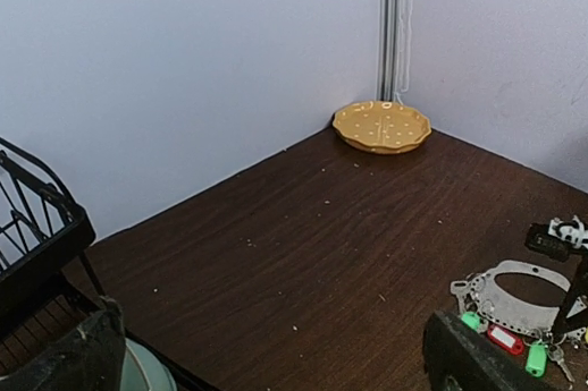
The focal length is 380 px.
With respect to the gripper tips, the lateral displacement of the green tag at <537, 350> is 28.9 centimeters to the right.
Ignoring sideways offset, the green tag at <537, 350> is ahead of the fingertips along the gripper's pointing direction by 12.0 centimeters.
